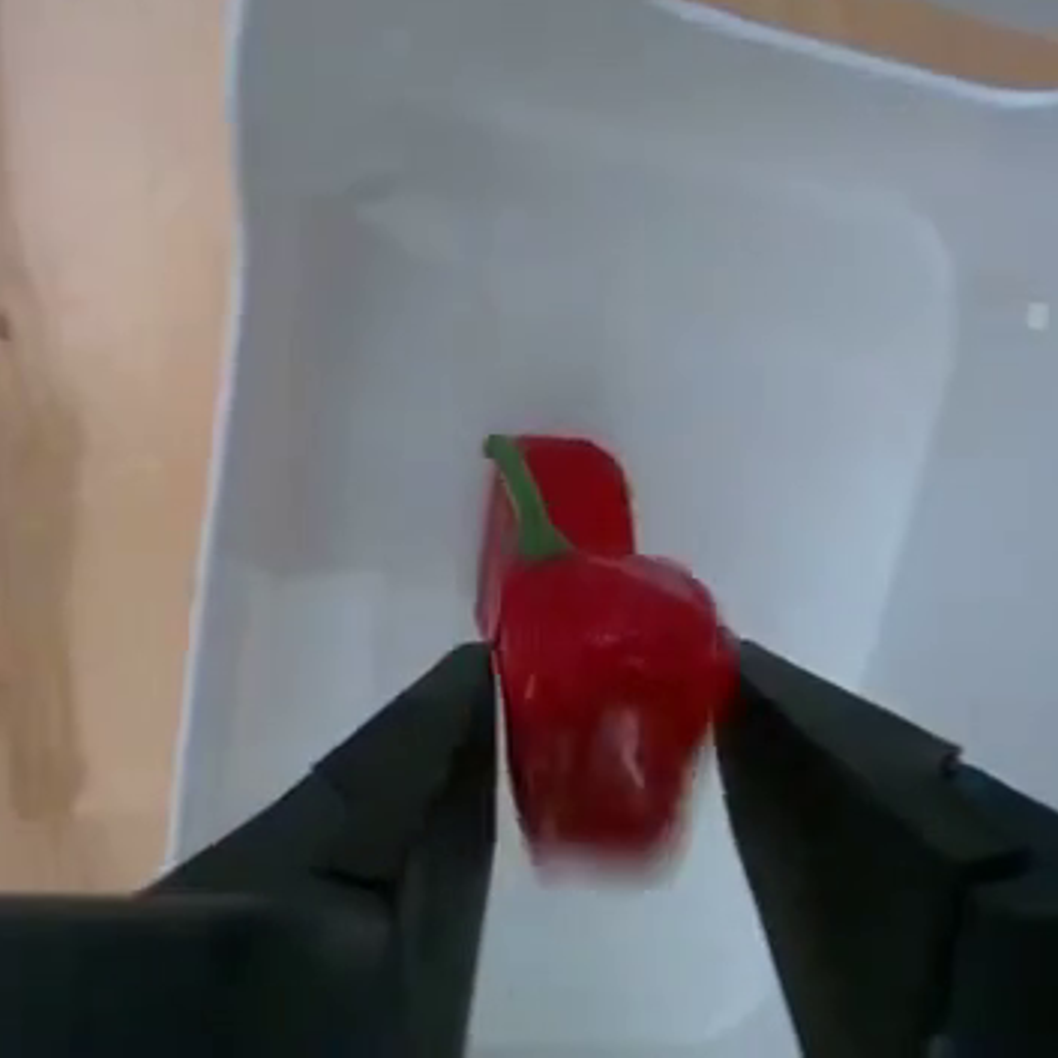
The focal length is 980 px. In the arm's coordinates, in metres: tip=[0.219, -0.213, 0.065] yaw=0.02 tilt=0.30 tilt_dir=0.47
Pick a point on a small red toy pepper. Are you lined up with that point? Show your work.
Small red toy pepper: pixel (609, 636)
Going straight down, the gripper lands at: (598, 698)
Error right in the image ≈ -0.006 m
Error up in the image ≈ 0.014 m
Image right, in the arm's axes = (cos(yaw), sin(yaw)) = (cos(0.02), sin(0.02)) = (1.000, 0.020)
Image up, in the arm's axes = (-sin(yaw), cos(yaw)) = (-0.020, 1.000)
Move = error right × image right + error up × image up = -0.006 × (1.000, 0.020) + 0.014 × (-0.020, 1.000) = (-0.006, 0.014) m
New position = tip + move = (0.219, -0.213) + (-0.006, 0.014) = (0.213, -0.199) m
Length of the move = √((-0.006)² + 0.014²) = 0.015 m
Lined up (within 0.02 m)? 0.015 < 0.02, so yes
